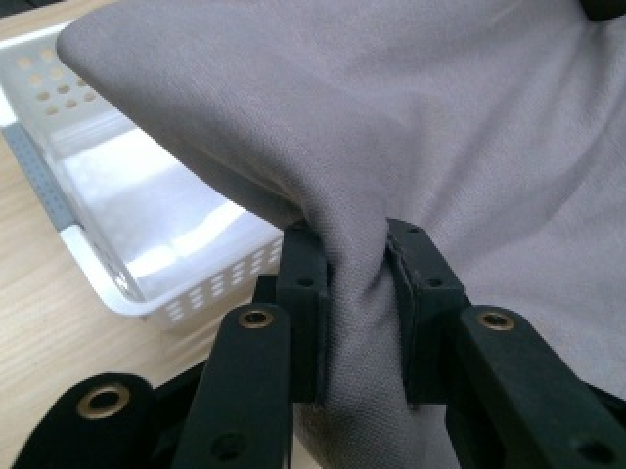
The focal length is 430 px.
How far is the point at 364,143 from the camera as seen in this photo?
0.359ft

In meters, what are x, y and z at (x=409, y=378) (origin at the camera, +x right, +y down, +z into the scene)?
(0.018, 0.027, 0.080)

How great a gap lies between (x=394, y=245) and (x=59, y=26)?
0.308m

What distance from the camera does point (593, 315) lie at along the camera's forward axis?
5.76 inches

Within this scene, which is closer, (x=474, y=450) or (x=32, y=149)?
(x=474, y=450)

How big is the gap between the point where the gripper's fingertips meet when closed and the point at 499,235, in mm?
69

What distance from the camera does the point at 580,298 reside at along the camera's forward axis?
0.491ft

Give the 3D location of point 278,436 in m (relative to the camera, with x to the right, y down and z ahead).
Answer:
(-0.004, 0.023, 0.049)

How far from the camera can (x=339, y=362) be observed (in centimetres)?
8.0

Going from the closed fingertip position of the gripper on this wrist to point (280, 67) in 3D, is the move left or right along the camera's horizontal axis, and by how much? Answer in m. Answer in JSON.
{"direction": "left", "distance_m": 0.019}

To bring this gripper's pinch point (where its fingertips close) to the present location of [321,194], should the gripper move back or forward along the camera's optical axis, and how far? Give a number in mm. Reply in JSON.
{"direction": "back", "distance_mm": 26}

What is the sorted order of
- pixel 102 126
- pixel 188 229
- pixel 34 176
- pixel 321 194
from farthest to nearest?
pixel 102 126
pixel 188 229
pixel 34 176
pixel 321 194

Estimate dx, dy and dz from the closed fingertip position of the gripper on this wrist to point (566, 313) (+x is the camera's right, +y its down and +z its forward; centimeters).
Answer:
(7.9, 2.1, 3.5)

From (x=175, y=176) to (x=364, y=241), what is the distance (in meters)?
0.287

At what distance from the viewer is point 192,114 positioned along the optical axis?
9.1cm

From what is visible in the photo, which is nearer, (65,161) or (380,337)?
(380,337)

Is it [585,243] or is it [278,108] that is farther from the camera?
[585,243]

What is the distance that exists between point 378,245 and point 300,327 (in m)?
0.026

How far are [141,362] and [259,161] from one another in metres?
0.241

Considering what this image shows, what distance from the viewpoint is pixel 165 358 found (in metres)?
0.285

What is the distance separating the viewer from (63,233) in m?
0.227

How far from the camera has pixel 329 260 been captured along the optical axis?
3.41 inches

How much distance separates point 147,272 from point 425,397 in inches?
10.51

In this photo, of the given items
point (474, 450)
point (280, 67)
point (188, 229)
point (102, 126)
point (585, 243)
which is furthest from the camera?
point (102, 126)

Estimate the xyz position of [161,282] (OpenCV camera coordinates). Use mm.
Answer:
(-109, 34, 306)

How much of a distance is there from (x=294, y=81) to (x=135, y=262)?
244 millimetres

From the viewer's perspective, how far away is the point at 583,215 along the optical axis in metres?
0.167
